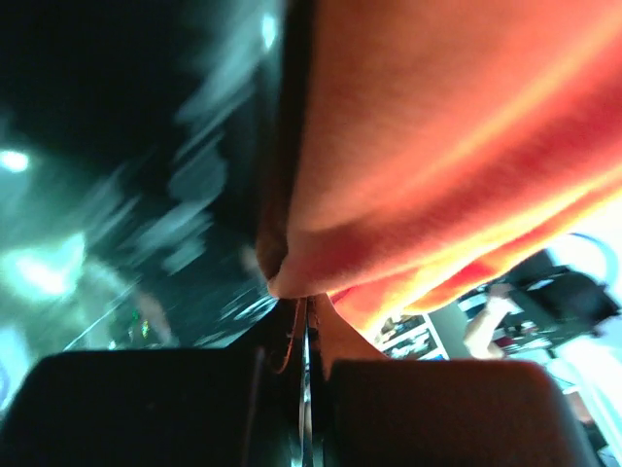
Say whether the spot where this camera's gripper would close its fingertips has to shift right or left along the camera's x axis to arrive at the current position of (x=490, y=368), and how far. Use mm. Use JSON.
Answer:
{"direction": "right", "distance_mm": 18}

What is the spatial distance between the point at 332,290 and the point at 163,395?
92 millimetres

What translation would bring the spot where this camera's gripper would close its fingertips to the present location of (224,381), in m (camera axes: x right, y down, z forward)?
(-0.008, -0.004, -0.109)

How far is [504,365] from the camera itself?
33 millimetres

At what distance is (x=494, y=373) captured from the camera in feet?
0.108

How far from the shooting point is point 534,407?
0.031 metres

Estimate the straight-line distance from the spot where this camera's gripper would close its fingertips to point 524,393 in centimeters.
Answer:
11.9

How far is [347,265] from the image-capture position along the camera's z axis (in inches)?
4.70

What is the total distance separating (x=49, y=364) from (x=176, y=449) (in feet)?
0.046

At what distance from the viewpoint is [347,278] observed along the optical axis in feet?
0.396

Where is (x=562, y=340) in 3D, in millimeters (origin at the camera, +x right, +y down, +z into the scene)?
(286, 118, 430)

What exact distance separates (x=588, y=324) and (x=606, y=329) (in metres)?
0.020

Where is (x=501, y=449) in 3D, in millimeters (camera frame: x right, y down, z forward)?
(15, 16, 29)

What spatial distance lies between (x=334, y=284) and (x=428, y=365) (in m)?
0.086

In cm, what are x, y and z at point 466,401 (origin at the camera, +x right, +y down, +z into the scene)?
(1.3, 1.4, 3.1)

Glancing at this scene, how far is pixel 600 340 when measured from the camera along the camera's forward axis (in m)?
0.401

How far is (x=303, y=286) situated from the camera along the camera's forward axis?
11.8cm

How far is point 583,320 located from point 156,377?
1.609 feet

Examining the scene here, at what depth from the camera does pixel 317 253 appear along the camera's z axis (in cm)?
11.7

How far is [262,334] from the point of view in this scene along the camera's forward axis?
8.8 centimetres
